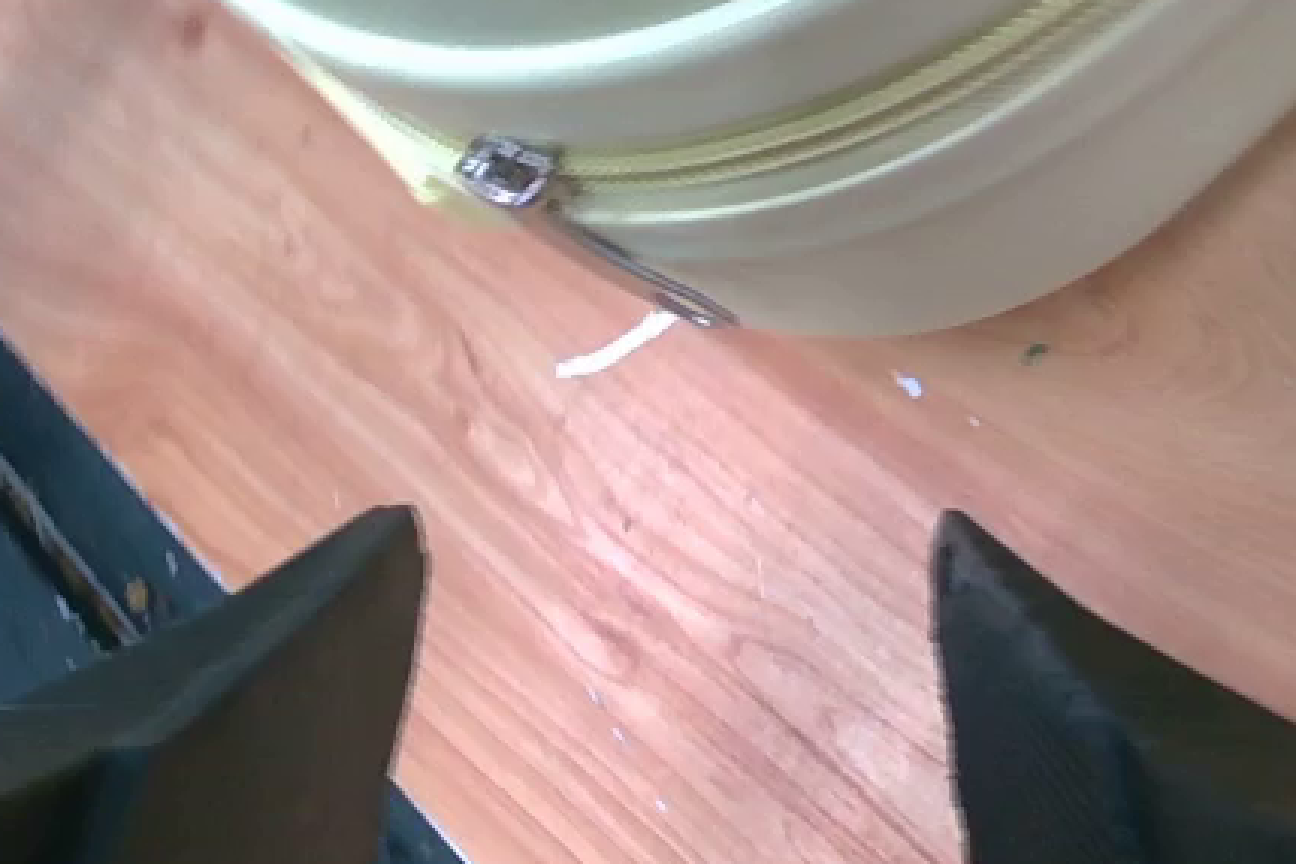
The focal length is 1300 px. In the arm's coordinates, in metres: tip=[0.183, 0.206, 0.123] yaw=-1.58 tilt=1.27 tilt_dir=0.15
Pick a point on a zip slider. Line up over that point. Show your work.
Zip slider: pixel (509, 167)
Spot straight below the gripper: (952, 666)
Offset right in the picture ≈ -0.023 m
Offset up in the picture ≈ 0.053 m
Picture right, in the arm's axes = (cos(yaw), sin(yaw)) = (cos(-1.58), sin(-1.58)) = (-0.009, -1.000)
Picture up, in the arm's axes = (-sin(yaw), cos(yaw)) = (1.000, -0.009)
Move = offset right × picture right + offset up × picture up = -0.023 × (-0.009, -1.000) + 0.053 × (1.000, -0.009) = (0.053, 0.023) m
Target = tip + move = (0.183, 0.206) + (0.053, 0.023) = (0.236, 0.229) m
Distance to move = √(0.053² + 0.023²) = 0.058 m
Lined up to begin with (within 0.02 m)? 0.058 ≥ 0.02, so no
